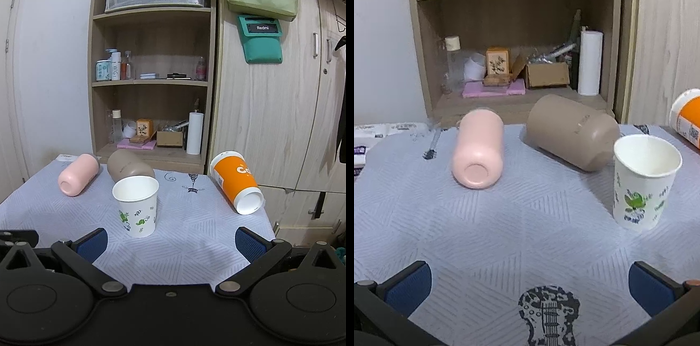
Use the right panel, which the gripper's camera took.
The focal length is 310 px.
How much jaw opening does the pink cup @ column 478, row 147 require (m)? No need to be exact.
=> Roughly 0.06m.
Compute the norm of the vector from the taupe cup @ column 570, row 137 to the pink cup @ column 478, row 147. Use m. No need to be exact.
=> Roughly 0.11m.
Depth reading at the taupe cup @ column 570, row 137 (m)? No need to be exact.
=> Roughly 0.36m.
